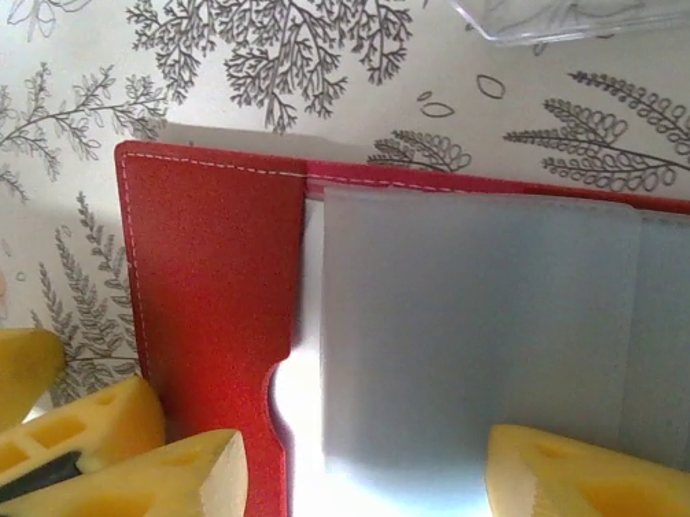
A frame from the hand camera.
The spot at pixel column 225, row 364 or the spot at pixel column 553, row 0: which one is nearer the camera?
the spot at pixel column 553, row 0
How much is the distance from the spot at pixel column 457, row 443 to the spot at pixel column 225, row 364?
6.1 cm
Compute the depth of the spot at pixel column 220, row 405 in camera coordinates.
13.9 cm
Which of the spot at pixel column 546, row 313 and the spot at pixel column 67, row 472 is the camera farther from?
the spot at pixel column 67, row 472
Distance, the spot at pixel column 67, row 472 to the spot at pixel column 553, row 0?
12.4 cm
What's the camera's distance to the spot at pixel column 457, row 443?
10.1 cm
